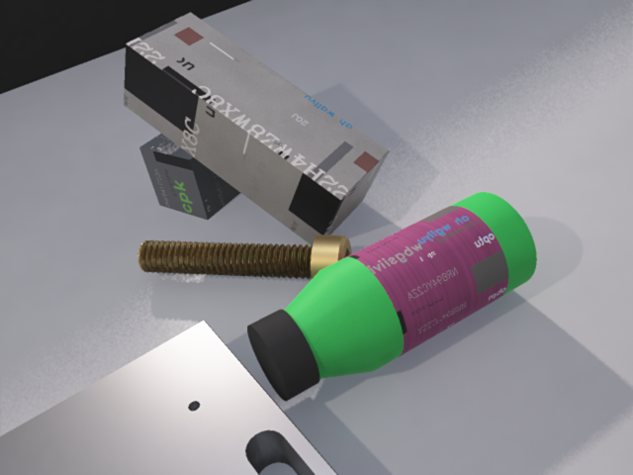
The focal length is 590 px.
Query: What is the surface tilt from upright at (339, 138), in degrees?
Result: Approximately 62°.
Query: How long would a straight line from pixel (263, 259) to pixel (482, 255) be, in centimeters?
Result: Approximately 9.7 cm.
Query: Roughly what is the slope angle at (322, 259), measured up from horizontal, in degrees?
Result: Approximately 44°.
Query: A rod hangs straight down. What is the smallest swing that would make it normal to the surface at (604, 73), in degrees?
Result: Approximately 0°.
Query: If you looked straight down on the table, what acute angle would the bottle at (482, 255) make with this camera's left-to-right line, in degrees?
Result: Approximately 31°.
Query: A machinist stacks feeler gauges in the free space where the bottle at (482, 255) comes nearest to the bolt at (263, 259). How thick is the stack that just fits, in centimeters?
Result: Approximately 0.9 cm.
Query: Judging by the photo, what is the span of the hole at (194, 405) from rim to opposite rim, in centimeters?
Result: Approximately 0.4 cm.
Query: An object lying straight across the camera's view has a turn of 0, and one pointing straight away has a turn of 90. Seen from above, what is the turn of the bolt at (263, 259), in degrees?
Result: Approximately 12°.
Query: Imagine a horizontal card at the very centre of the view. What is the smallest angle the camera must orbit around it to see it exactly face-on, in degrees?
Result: Approximately 53°.
